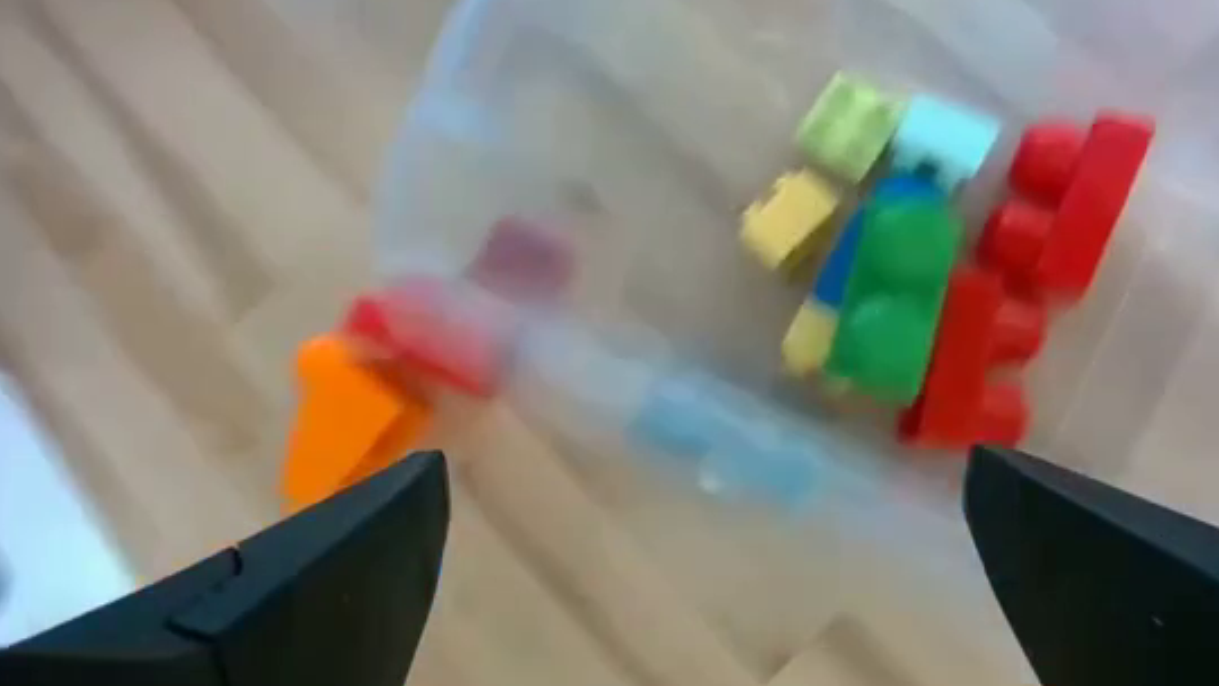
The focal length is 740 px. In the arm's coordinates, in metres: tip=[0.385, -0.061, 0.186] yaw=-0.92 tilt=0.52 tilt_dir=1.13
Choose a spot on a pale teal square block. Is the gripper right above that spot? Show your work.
Pale teal square block: pixel (946, 134)
Going straight down, the gripper lands at: (804, 458)
Offset right in the picture ≈ 0.054 m
Offset up in the picture ≈ 0.117 m
Picture right, in the arm's axes = (cos(yaw), sin(yaw)) = (cos(-0.92), sin(-0.92)) = (0.606, -0.796)
Picture up, in the arm's axes = (-sin(yaw), cos(yaw)) = (0.796, 0.606)
Move = offset right × picture right + offset up × picture up = 0.054 × (0.606, -0.796) + 0.117 × (0.796, 0.606) = (0.126, 0.028) m
New position = tip + move = (0.385, -0.061) + (0.126, 0.028) = (0.511, -0.033) m
Length of the move = √(0.126² + 0.028²) = 0.129 m
Lined up (within 0.02 m)? 0.129 ≥ 0.02, so no
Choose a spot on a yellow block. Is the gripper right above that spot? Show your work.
Yellow block: pixel (786, 229)
Going straight down, the gripper lands at: (804, 458)
Offset right in the picture ≈ -0.003 m
Offset up in the picture ≈ 0.085 m
Picture right, in the arm's axes = (cos(yaw), sin(yaw)) = (cos(-0.92), sin(-0.92)) = (0.606, -0.796)
Picture up, in the arm's axes = (-sin(yaw), cos(yaw)) = (0.796, 0.606)
Move = offset right × picture right + offset up × picture up = -0.003 × (0.606, -0.796) + 0.085 × (0.796, 0.606) = (0.066, 0.054) m
New position = tip + move = (0.385, -0.061) + (0.066, 0.054) = (0.451, -0.007) m
Length of the move = √(0.066² + 0.054²) = 0.085 m
Lined up (within 0.02 m)? 0.085 ≥ 0.02, so no
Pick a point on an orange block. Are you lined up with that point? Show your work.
Orange block: pixel (360, 423)
Going straight down, the gripper lands at: (804, 458)
Offset right in the picture ≈ -0.175 m
Offset up in the picture ≈ 0.013 m
Picture right, in the arm's axes = (cos(yaw), sin(yaw)) = (cos(-0.92), sin(-0.92)) = (0.606, -0.796)
Picture up, in the arm's axes = (-sin(yaw), cos(yaw)) = (0.796, 0.606)
Move = offset right × picture right + offset up × picture up = -0.175 × (0.606, -0.796) + 0.013 × (0.796, 0.606) = (-0.096, 0.147) m
New position = tip + move = (0.385, -0.061) + (-0.096, 0.147) = (0.289, 0.086) m
Length of the move = √((-0.096)² + 0.147²) = 0.176 m
Lined up (within 0.02 m)? 0.176 ≥ 0.02, so no
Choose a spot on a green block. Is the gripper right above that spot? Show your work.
Green block: pixel (908, 251)
Going straight down, the gripper lands at: (804, 458)
Offset right in the picture ≈ 0.039 m
Offset up in the picture ≈ 0.072 m
Picture right, in the arm's axes = (cos(yaw), sin(yaw)) = (cos(-0.92), sin(-0.92)) = (0.606, -0.796)
Picture up, in the arm's axes = (-sin(yaw), cos(yaw)) = (0.796, 0.606)
Move = offset right × picture right + offset up × picture up = 0.039 × (0.606, -0.796) + 0.072 × (0.796, 0.606) = (0.081, 0.013) m
New position = tip + move = (0.385, -0.061) + (0.081, 0.013) = (0.466, -0.048) m
Length of the move = √(0.081² + 0.013²) = 0.082 m
Lined up (within 0.02 m)? 0.082 ≥ 0.02, so no
